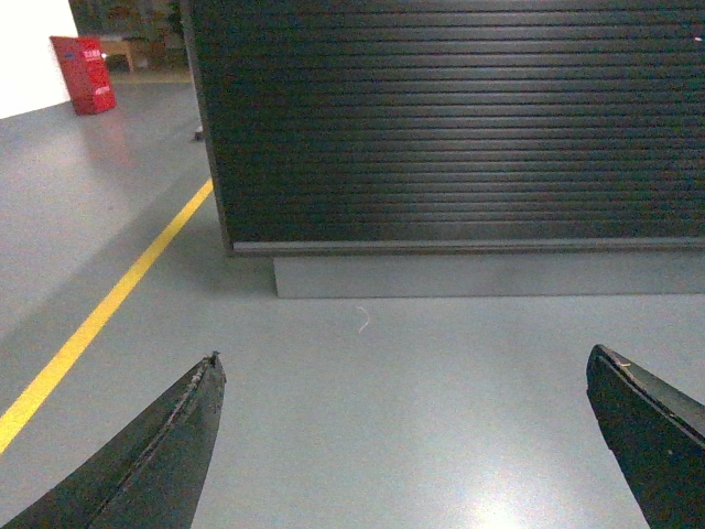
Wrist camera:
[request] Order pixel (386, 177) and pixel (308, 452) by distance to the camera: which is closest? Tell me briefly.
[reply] Pixel (308, 452).
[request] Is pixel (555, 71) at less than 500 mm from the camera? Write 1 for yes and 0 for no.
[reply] 0
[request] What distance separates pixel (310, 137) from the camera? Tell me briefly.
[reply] 857 mm from the camera.
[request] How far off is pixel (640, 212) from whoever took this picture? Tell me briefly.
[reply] Maybe 926 mm.
